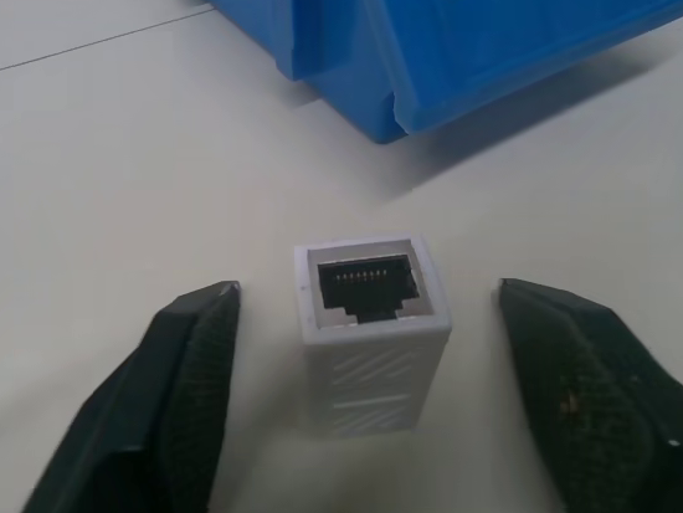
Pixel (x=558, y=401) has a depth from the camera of 7.7 cm.
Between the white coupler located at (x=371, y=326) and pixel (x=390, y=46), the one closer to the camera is the white coupler located at (x=371, y=326).
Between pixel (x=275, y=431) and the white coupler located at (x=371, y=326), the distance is 3.0 cm.
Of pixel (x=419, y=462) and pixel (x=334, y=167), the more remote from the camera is pixel (x=334, y=167).
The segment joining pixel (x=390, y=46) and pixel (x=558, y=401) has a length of 7.2 cm.
